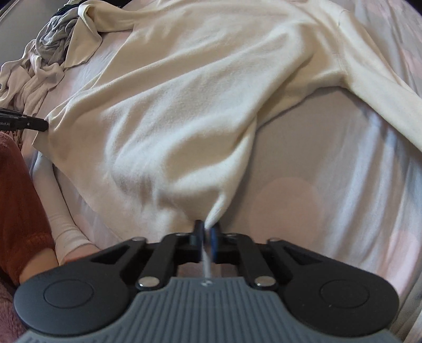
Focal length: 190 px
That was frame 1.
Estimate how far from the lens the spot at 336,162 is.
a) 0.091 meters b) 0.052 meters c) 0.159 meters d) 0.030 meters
c
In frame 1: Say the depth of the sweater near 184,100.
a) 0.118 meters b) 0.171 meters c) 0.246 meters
b
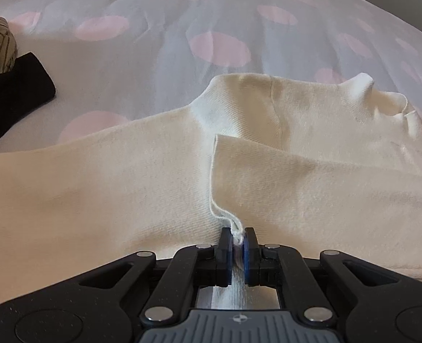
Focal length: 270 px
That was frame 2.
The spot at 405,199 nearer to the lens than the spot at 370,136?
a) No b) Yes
b
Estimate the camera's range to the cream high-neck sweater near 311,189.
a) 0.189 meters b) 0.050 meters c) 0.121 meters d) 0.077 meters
a
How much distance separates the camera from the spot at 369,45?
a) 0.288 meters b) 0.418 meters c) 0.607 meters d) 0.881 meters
b
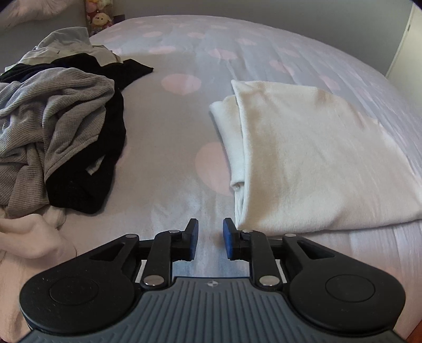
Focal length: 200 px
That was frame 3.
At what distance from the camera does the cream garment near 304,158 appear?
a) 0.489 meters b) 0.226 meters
b
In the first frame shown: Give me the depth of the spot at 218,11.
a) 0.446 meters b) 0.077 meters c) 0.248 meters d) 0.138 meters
c
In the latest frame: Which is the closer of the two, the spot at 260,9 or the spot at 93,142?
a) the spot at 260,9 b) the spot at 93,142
b
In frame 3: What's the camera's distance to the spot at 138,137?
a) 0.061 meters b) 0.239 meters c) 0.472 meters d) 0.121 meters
b
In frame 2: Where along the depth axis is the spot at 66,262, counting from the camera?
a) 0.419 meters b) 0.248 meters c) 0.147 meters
c
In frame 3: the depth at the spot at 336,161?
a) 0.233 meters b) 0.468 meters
a
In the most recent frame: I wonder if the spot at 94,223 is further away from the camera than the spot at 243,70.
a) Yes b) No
b
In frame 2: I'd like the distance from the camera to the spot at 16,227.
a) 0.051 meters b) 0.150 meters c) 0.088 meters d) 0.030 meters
b
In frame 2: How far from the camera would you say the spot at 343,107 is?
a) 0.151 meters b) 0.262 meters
b
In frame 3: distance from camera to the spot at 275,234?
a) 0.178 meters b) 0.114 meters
a
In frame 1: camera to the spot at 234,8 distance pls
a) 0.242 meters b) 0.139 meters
a
